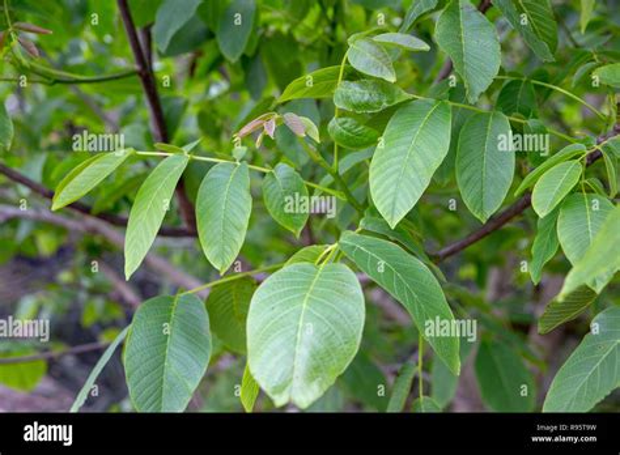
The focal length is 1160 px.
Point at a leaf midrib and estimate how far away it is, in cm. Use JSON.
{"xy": [408, 154], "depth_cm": 88.4}
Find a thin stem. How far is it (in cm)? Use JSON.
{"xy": [251, 168], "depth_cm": 93.8}
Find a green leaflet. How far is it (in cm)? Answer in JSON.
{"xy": [304, 331], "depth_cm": 79.0}
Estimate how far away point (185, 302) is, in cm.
98.7
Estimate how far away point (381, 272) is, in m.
0.864
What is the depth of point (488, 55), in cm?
91.7
